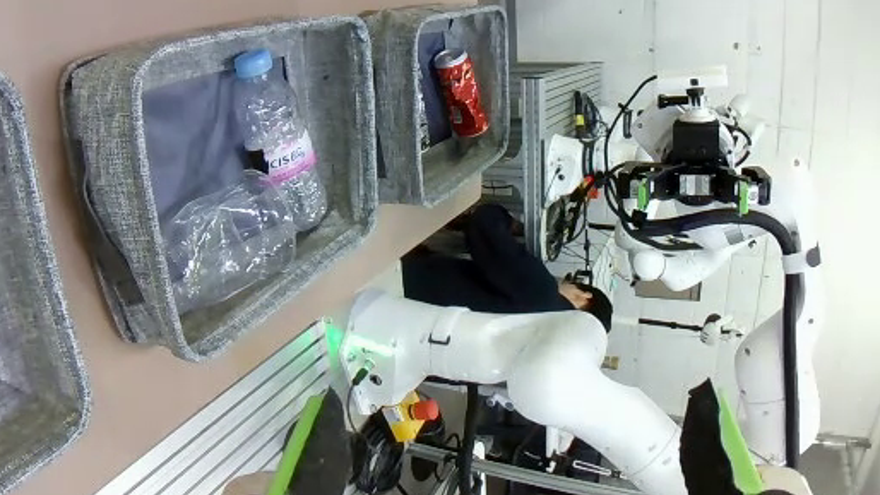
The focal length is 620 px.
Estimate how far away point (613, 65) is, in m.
3.46
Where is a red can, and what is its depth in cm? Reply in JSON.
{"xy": [452, 65], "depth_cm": 82.9}
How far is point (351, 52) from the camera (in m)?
0.56
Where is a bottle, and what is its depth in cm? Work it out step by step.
Location: (271, 117)
Edges: (246, 150), (307, 132)
Apparent size = sqrt((307 - 246)^2 + (150 - 132)^2) = 64 px
True size: about 5.6 cm
Distance = focal length * true size / apparent size = 620 * 5.6 / 64 = 54.2 cm
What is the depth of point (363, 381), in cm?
98.9
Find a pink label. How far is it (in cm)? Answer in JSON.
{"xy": [293, 156], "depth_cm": 52.3}
